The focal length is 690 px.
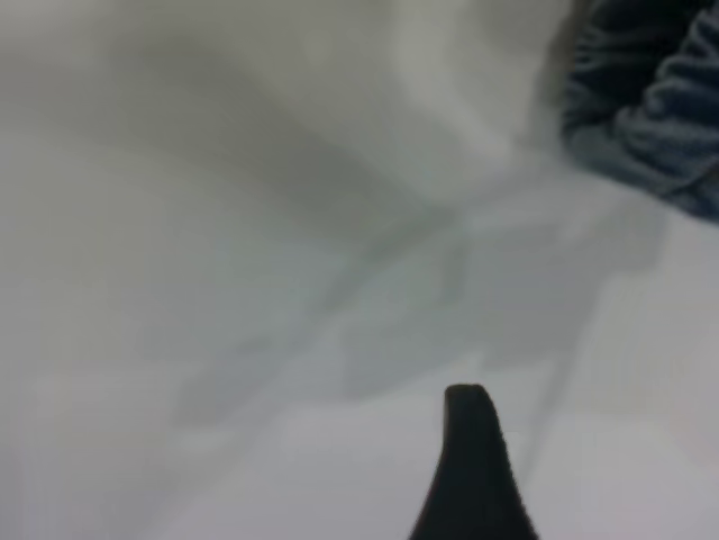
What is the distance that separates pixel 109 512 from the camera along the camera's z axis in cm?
13.6

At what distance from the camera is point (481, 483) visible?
0.307 ft

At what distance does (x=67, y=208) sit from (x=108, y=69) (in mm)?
24

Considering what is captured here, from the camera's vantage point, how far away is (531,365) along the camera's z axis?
0.147 meters

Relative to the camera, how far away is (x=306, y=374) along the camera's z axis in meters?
0.135

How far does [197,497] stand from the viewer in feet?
0.457

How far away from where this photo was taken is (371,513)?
150 millimetres

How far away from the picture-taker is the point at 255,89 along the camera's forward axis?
115 mm

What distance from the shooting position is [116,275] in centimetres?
12.0

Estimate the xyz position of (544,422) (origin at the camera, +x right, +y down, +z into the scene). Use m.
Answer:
(0.039, 0.032, 0.153)

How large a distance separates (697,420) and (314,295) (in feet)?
0.325

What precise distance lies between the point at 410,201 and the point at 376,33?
0.030 metres

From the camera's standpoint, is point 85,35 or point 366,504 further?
point 366,504

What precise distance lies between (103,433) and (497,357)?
0.079 m

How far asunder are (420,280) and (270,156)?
0.038 meters

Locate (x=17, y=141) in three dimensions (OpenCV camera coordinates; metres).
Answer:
(-0.055, -0.021, 0.109)

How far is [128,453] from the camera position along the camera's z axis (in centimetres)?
13.3

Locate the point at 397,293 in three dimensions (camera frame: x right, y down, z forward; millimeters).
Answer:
(6, 3, 133)

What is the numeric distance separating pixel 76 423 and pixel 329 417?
0.155ft
